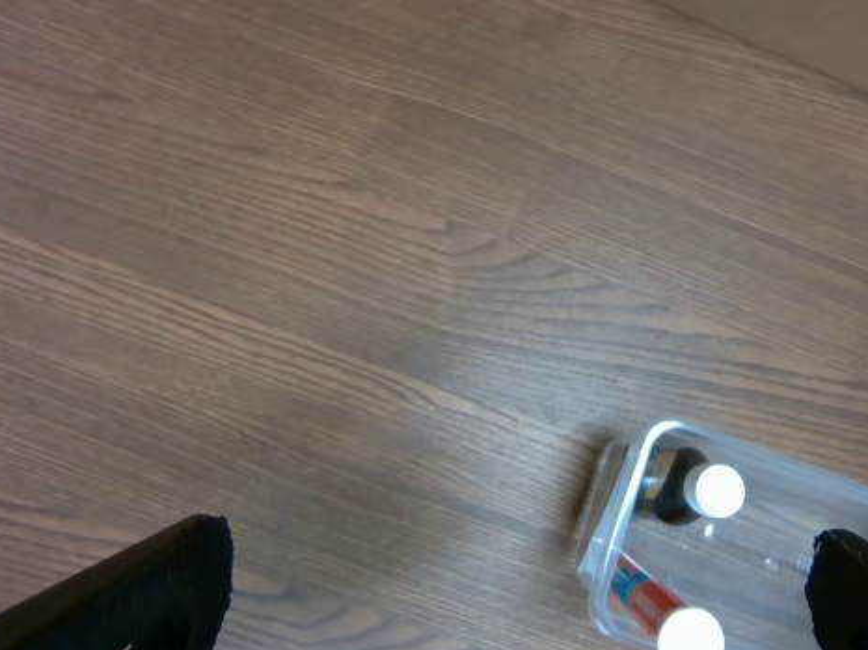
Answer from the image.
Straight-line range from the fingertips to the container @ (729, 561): 16.5 in.
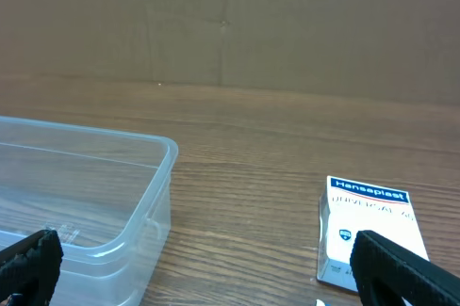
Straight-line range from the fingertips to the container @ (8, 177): 13.8 in.
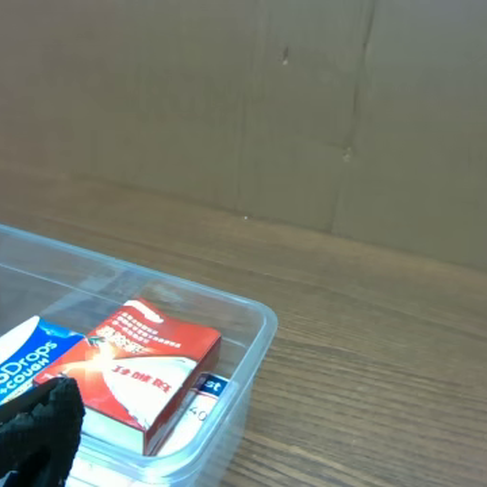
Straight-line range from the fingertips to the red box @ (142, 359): 7.3 in.
